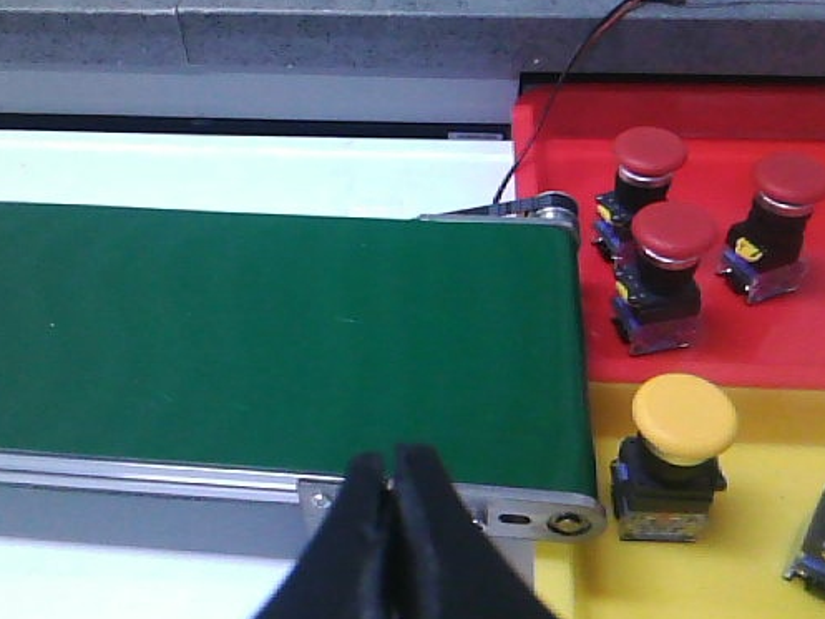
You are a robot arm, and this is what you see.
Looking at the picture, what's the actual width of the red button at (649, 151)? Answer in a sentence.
I'd estimate 3.5 centimetres.
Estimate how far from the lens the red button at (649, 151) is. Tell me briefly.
Looks like 42.3 centimetres.
